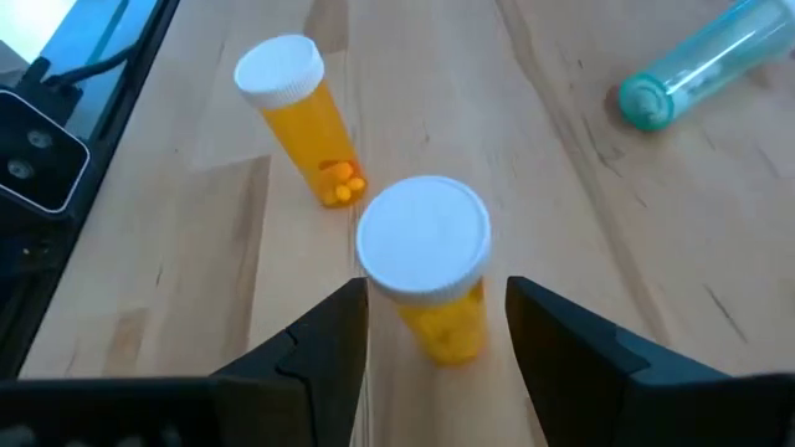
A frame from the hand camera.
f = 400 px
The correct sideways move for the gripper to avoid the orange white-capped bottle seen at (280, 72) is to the right.
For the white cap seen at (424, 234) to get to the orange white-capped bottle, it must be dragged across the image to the left.
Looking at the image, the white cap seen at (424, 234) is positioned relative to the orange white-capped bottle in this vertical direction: down.
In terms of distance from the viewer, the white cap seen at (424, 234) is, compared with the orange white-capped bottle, closer.
